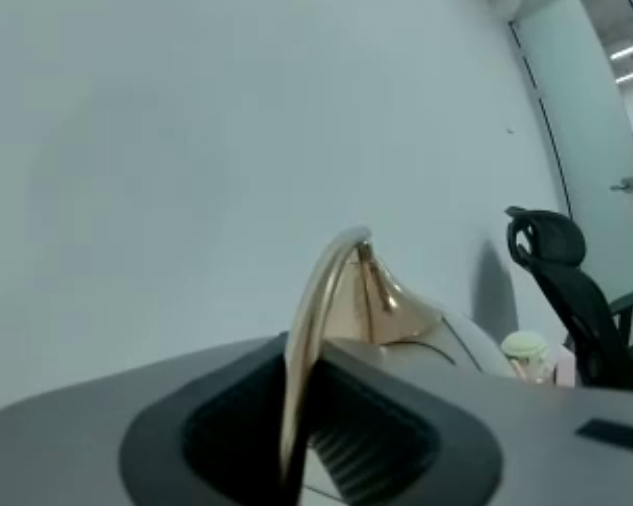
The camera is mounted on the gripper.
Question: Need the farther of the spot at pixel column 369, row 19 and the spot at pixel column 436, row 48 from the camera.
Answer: The spot at pixel column 436, row 48.

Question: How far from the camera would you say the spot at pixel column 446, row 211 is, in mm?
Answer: 820mm.

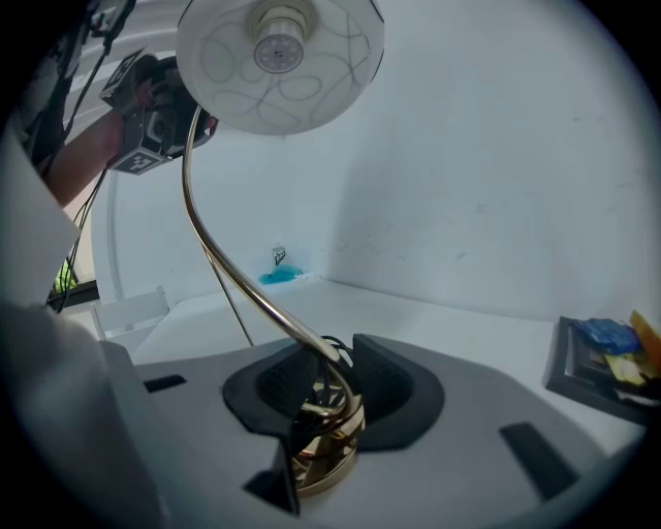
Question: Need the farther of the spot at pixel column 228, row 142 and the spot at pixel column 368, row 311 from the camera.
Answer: The spot at pixel column 228, row 142.

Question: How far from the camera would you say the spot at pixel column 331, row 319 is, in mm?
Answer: 304mm.

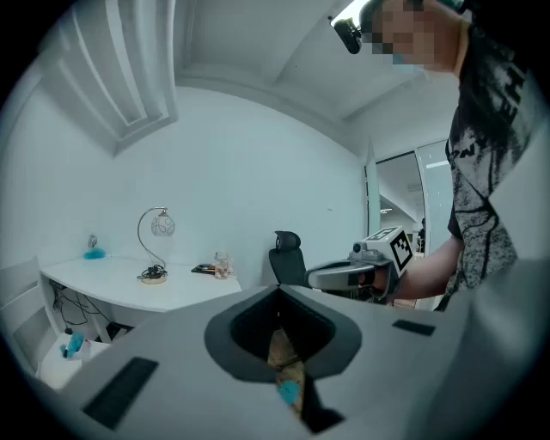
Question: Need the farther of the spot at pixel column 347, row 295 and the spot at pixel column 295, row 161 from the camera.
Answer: The spot at pixel column 295, row 161.

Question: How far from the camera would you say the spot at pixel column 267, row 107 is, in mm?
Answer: 1217mm.

